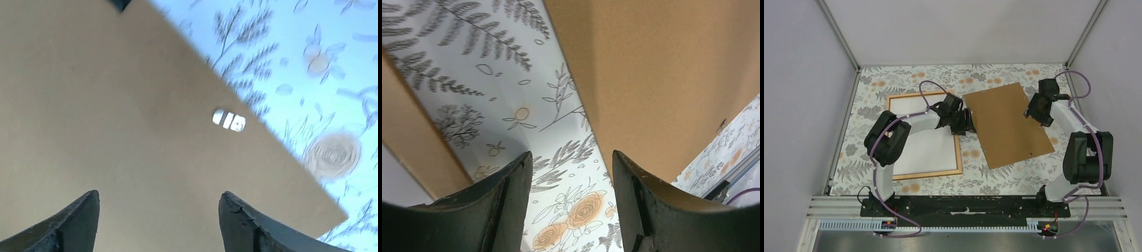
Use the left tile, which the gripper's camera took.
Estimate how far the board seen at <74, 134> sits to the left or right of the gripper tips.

From here, 6.2 centimeters to the left.

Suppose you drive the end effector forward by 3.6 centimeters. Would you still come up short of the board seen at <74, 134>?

Yes.

